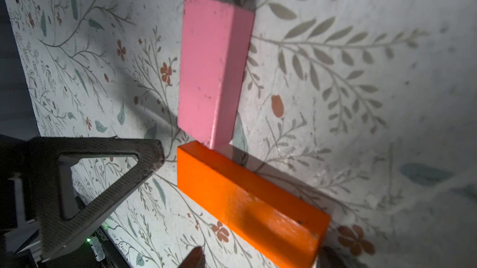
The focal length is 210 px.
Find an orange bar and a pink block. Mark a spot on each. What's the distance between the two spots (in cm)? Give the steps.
Orange bar: pixel (249, 208), depth ≈ 9.5 cm
Pink block: pixel (212, 67), depth ≈ 9.0 cm
Offset in the image plane ≈ 6.0 cm
Depth offset = 9.5 − 9.0 = 0.5 cm
Total distance = √(offset in the image plane² + depth offset²) = √(6.0² + 0.5²) = 6.0 cm
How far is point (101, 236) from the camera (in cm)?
31.5
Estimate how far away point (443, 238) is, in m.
0.07
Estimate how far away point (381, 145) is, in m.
0.07
